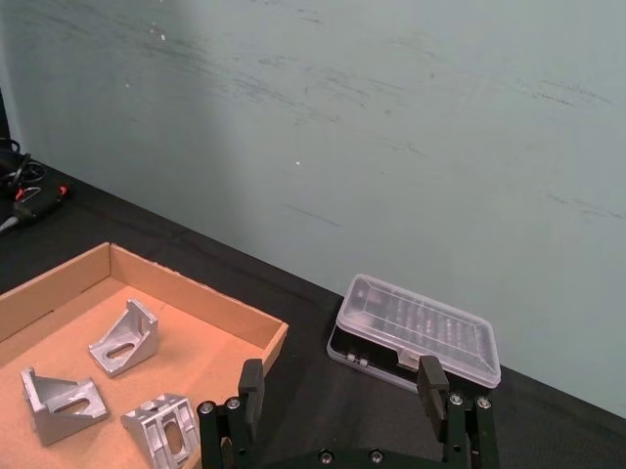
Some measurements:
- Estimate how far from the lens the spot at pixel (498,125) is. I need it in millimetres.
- Roughly 569 millimetres.
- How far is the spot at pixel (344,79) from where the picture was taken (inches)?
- Roughly 25 inches.
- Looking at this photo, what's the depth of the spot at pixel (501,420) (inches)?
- Roughly 14 inches.
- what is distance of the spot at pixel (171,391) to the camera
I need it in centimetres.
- Roughly 30 centimetres.
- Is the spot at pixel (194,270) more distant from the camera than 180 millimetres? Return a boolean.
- True
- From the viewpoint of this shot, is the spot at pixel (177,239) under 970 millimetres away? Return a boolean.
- True
